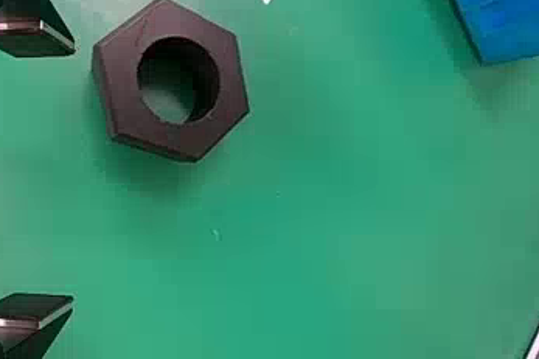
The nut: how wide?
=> I'd estimate 99 mm.
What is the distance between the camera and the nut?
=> The nut sits about 196 mm away.
